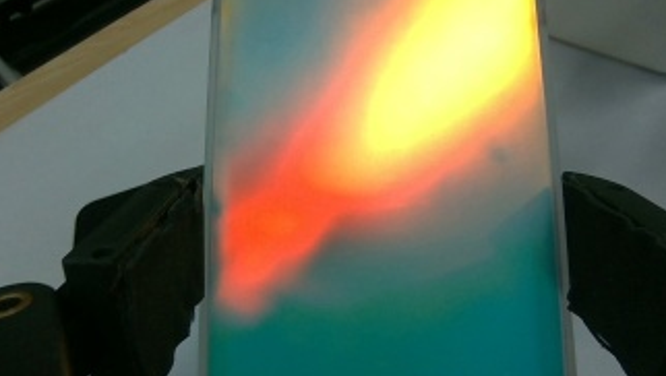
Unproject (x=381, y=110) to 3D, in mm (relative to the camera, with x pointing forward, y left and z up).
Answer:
(82, -9, 14)

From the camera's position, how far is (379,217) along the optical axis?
8.0 centimetres

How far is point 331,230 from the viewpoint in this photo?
0.08 meters

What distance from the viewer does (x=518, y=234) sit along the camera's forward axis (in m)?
0.08

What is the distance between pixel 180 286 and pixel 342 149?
37mm

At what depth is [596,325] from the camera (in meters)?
0.08

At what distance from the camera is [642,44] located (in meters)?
0.26

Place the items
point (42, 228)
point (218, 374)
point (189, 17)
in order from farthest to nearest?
point (189, 17) > point (42, 228) > point (218, 374)

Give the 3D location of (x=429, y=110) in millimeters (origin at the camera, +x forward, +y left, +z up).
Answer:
(83, -18, 14)

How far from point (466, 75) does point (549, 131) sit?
0.74 inches

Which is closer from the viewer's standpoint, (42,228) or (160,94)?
(42,228)

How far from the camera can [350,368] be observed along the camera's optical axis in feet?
0.25

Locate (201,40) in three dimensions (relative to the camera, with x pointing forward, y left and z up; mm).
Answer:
(374, 109, 123)

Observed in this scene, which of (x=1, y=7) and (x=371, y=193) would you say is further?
(x=1, y=7)

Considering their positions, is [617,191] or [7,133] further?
[7,133]

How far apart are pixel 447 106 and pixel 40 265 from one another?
26.1 cm

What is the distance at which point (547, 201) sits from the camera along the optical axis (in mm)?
82

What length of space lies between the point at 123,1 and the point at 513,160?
82.50 inches

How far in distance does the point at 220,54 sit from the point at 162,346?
5.2cm

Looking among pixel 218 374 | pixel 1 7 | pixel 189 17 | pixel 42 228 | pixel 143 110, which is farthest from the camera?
pixel 1 7

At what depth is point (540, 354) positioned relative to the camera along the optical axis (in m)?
0.08

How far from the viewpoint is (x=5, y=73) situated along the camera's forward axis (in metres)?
1.45

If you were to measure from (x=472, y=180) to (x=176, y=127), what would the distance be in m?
0.27
